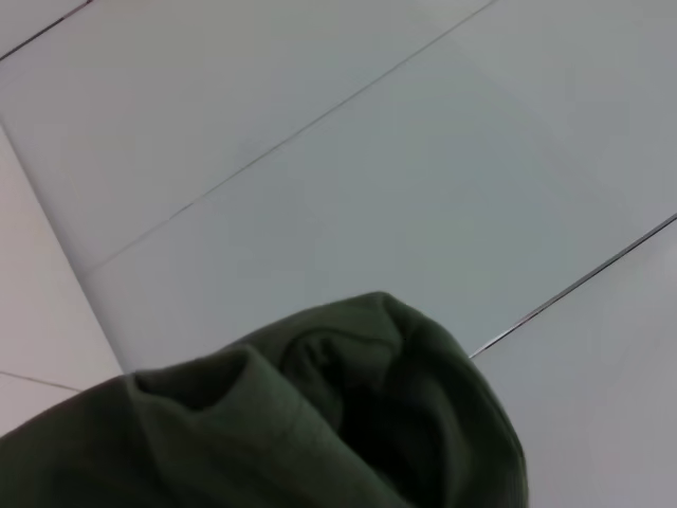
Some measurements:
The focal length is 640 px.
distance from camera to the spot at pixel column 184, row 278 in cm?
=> Seen from the camera, the spot at pixel column 184, row 278 lies at a depth of 84.5 centimetres.
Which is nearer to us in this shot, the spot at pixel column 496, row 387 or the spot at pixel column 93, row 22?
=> Measured from the camera, the closer of the spot at pixel column 496, row 387 and the spot at pixel column 93, row 22 is the spot at pixel column 496, row 387.
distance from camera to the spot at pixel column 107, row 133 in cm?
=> The distance from the camera to the spot at pixel column 107, row 133 is 92.6 centimetres.
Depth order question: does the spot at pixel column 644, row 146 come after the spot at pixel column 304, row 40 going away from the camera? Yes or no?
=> No.
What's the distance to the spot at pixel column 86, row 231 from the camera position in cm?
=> From the viewpoint of this photo, the spot at pixel column 86, row 231 is 89.1 centimetres away.
